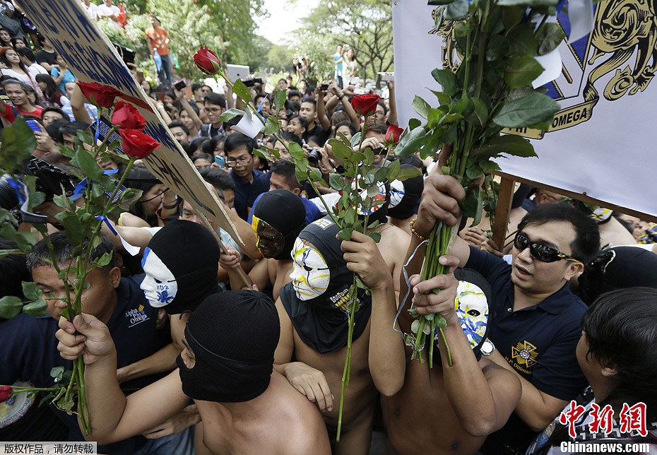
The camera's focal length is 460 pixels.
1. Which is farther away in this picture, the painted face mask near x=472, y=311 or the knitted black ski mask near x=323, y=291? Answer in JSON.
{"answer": "knitted black ski mask"}
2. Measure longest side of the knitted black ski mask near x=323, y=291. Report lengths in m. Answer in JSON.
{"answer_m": 0.42}
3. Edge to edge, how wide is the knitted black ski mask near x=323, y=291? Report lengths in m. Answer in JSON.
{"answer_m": 0.27}
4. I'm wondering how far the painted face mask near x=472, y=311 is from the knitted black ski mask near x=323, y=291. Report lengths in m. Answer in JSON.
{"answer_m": 0.45}
